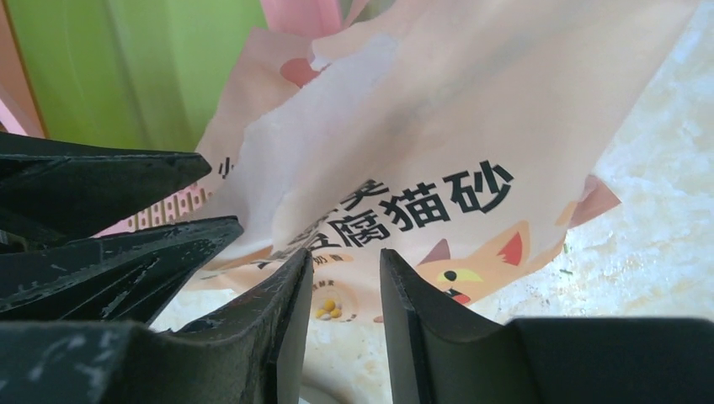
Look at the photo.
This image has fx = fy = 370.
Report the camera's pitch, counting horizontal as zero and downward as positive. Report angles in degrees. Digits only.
74
